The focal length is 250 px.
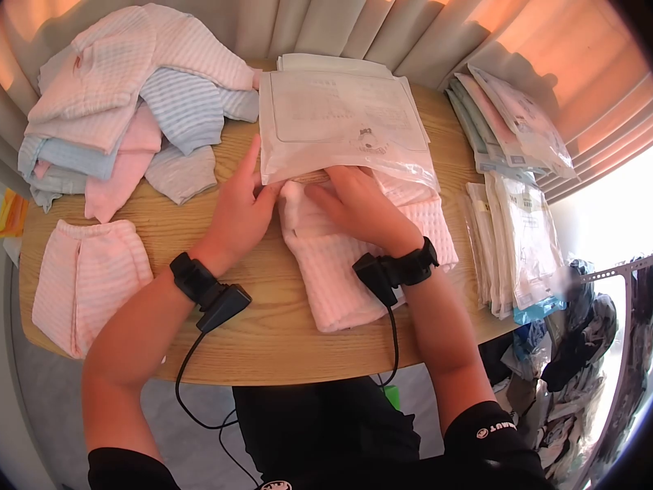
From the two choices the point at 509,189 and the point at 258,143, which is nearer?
the point at 258,143

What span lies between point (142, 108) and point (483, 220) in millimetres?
610

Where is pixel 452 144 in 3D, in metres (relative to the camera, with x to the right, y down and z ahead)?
(0.285, -0.218, 0.474)

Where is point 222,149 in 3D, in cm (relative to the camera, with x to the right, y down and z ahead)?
(-15.8, -14.6, 34.0)

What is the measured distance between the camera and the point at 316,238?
30.9cm

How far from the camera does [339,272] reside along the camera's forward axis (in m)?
0.317

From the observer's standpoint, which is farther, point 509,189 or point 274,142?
point 509,189

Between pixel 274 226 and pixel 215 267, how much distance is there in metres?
0.108

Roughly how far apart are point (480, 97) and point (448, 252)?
37.6 cm

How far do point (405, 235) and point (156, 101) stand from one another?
37.4cm

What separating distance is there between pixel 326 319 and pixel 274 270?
0.302 ft

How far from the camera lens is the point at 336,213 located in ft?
0.947

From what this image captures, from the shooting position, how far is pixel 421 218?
355mm

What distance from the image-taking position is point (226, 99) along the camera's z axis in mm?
320

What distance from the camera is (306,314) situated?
0.317 meters

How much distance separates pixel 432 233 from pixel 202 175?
0.350 metres

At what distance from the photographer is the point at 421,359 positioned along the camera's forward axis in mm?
332

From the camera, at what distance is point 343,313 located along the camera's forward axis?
0.306 metres

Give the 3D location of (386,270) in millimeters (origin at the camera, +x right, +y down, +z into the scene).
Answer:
(73, 31, 296)

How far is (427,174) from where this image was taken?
1.172 feet
